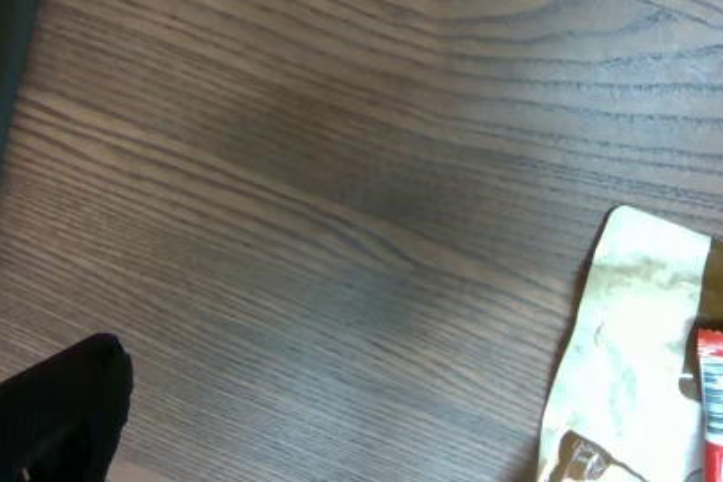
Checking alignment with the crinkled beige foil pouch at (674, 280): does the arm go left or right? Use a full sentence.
In this image, the crinkled beige foil pouch at (674, 280) sits on the gripper's right.
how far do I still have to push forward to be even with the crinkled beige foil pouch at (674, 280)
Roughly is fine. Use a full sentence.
For the fingertips to be even with the crinkled beige foil pouch at (674, 280), the arm must advance 13 cm.
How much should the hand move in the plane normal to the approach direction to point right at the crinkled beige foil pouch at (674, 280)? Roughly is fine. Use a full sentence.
In gripper coordinates, pointing the fingers straight at the crinkled beige foil pouch at (674, 280) calls for a shift of 11 cm to the right and 8 cm down.
